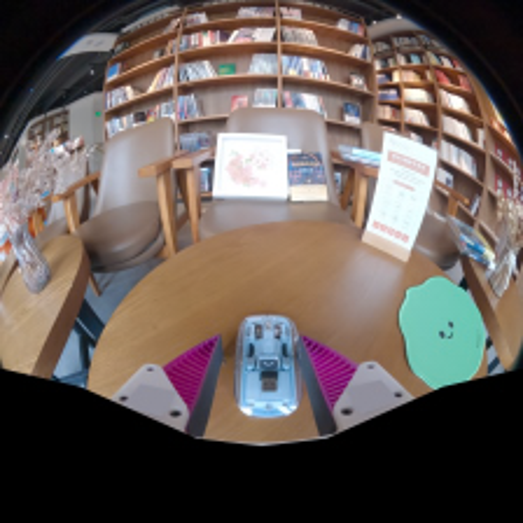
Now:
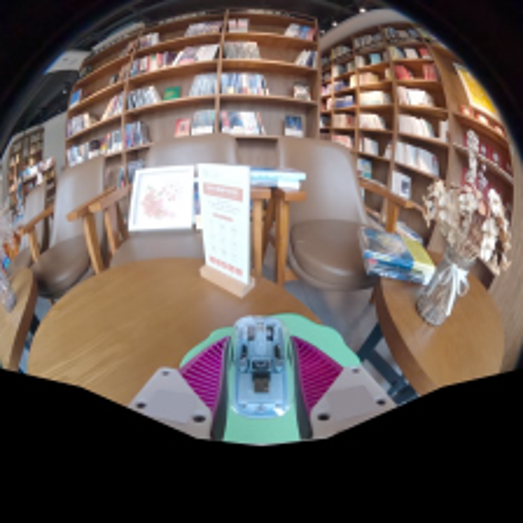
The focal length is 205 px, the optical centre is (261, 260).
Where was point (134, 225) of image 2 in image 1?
[219, 190]
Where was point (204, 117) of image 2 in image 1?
[266, 95]
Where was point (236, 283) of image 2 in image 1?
[400, 249]
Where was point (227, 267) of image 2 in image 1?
[394, 233]
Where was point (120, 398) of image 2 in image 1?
hidden
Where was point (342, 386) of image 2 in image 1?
on the gripper
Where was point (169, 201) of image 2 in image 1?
[259, 169]
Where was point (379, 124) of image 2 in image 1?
[424, 121]
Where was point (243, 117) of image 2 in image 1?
[306, 100]
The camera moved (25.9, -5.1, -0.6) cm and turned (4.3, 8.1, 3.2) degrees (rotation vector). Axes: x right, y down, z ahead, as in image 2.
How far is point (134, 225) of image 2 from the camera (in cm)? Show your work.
Match in image 1: (219, 190)
Lens distortion: too large to triangulate
Depth ≈ 74.8 cm
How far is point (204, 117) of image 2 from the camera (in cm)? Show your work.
Match in image 1: (266, 95)
Lens distortion: too large to triangulate
Depth ≈ 134.9 cm
